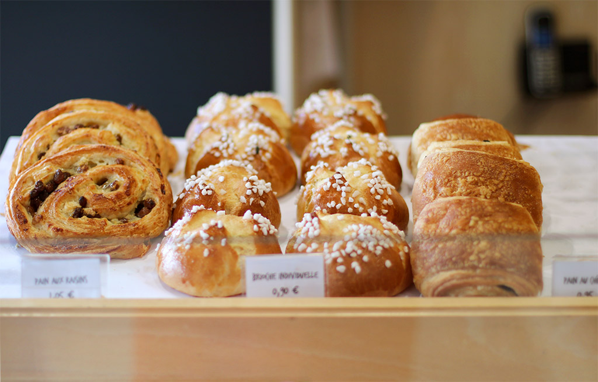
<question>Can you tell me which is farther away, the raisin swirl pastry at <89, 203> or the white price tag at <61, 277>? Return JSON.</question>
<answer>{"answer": "raisin swirl pastry"}</answer>
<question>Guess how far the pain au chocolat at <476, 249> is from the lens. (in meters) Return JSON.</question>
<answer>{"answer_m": 0.563}</answer>
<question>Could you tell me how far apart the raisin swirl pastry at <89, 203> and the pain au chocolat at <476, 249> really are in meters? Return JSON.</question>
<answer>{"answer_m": 0.312}</answer>
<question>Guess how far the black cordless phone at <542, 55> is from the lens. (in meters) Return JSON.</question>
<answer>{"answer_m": 1.307}</answer>
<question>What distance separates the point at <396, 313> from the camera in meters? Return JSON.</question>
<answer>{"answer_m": 0.531}</answer>
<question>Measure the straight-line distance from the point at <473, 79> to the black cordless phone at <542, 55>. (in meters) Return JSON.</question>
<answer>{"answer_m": 0.114}</answer>
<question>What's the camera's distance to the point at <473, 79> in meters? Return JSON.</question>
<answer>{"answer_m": 1.319}</answer>
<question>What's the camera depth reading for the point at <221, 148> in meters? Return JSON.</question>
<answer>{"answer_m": 0.819}</answer>
